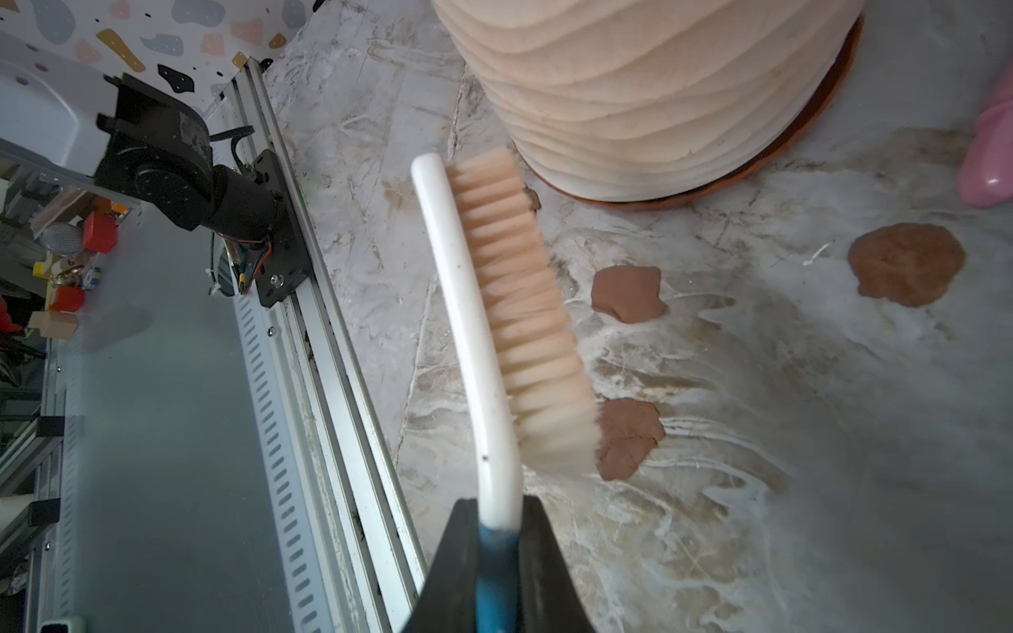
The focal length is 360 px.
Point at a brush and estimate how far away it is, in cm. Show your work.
Position in the image: (529, 392)
Edge pixels: (466, 393), (586, 376)
Span in pixels = √((586 - 466)² + (393 - 376)²) = 121 px
Physical span ≈ 3.1 cm
Distance from the camera = focal length · physical span / span in pixels = 360 · 3.1 / 121 = 9.2 cm
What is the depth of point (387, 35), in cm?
41.6
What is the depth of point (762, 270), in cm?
20.8
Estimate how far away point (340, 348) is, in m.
0.333
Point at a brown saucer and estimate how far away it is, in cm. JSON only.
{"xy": [729, 176], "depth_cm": 20.6}
